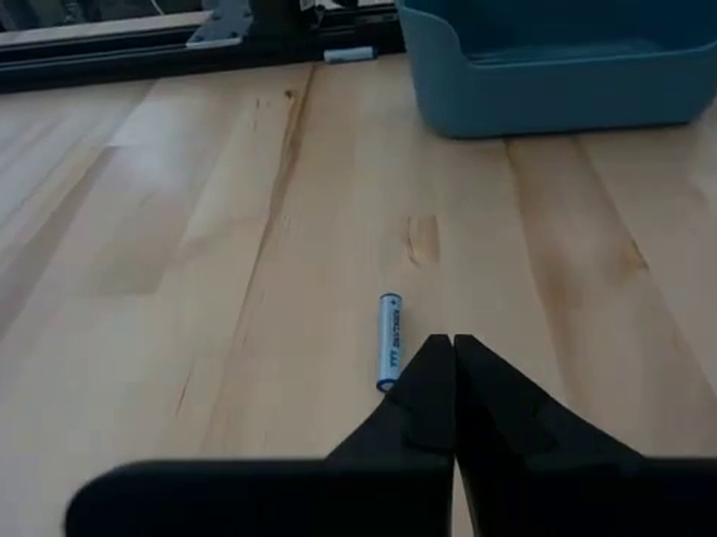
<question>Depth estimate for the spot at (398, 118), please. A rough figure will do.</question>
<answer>334 mm</answer>
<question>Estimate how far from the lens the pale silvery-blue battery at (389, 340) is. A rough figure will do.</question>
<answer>189 mm</answer>
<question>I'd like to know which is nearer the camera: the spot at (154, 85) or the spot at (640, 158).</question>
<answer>the spot at (640, 158)</answer>
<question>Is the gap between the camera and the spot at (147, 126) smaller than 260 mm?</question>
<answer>no</answer>
